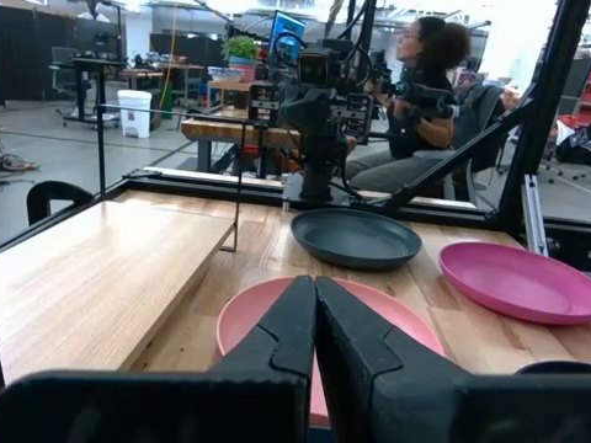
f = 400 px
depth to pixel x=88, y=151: 4516 mm
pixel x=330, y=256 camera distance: 544 mm
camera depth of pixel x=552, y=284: 556 mm
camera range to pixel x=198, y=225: 518 mm
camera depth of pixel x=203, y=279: 482 mm
